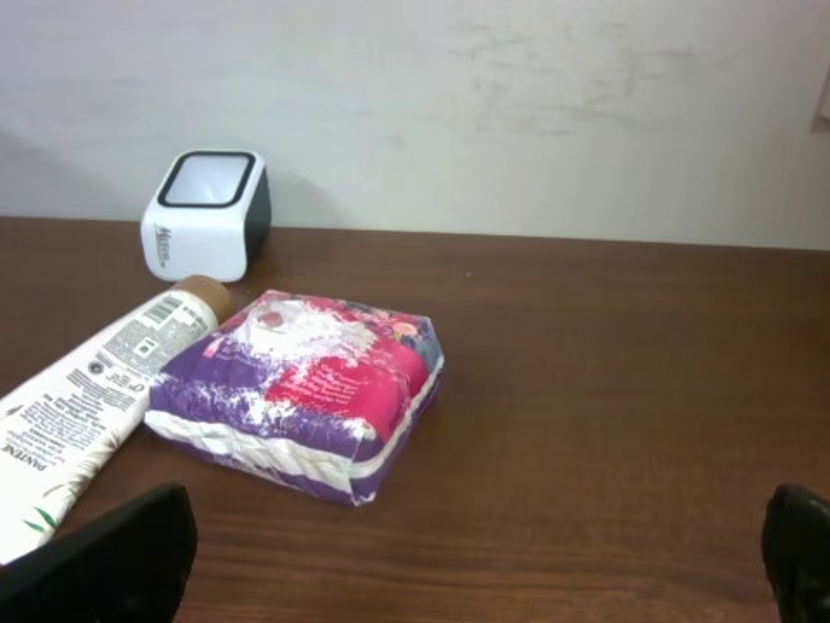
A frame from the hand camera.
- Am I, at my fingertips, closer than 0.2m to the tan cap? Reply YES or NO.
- NO.
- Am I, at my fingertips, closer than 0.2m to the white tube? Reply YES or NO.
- NO.
